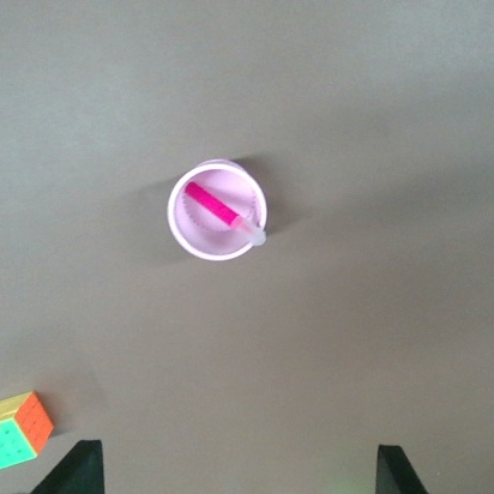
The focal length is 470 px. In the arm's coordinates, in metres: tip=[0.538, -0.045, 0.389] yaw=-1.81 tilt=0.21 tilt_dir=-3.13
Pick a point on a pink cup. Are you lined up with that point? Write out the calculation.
Pink cup: pixel (198, 230)
Spot straight below the gripper: (241, 248)
Gap right in the image: about -0.045 m
Gap up in the image: about 0.026 m
Image right, in the arm's axes = (cos(yaw), sin(yaw)) = (cos(-1.81), sin(-1.81)) = (-0.237, -0.972)
Image up, in the arm's axes = (-sin(yaw), cos(yaw)) = (0.972, -0.237)
Move = gap right * image right + gap up * image up = -0.045 * (-0.237, -0.972) + 0.026 * (0.972, -0.237) = (0.036, 0.038) m
Goal = tip + move = (0.538, -0.045) + (0.036, 0.038) = (0.574, -0.007) m
Distance to move = sqrt(0.036^2 + 0.038^2) = 0.052 m
Lined up (within 0.02 m)? 0.052 >= 0.02, so no
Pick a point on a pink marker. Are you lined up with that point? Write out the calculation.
Pink marker: pixel (196, 191)
Spot straight below the gripper: (241, 248)
Gap right in the image: about -0.045 m
Gap up in the image: about 0.069 m
Image right, in the arm's axes = (cos(yaw), sin(yaw)) = (cos(-1.81), sin(-1.81)) = (-0.237, -0.972)
Image up, in the arm's axes = (-sin(yaw), cos(yaw)) = (0.972, -0.237)
Move = gap right * image right + gap up * image up = -0.045 * (-0.237, -0.972) + 0.069 * (0.972, -0.237) = (0.078, 0.027) m
Goal = tip + move = (0.538, -0.045) + (0.078, 0.027) = (0.616, -0.018) m
Distance to move = sqrt(0.078^2 + 0.027^2) = 0.083 m
Lined up (within 0.02 m)? 0.083 >= 0.02, so no
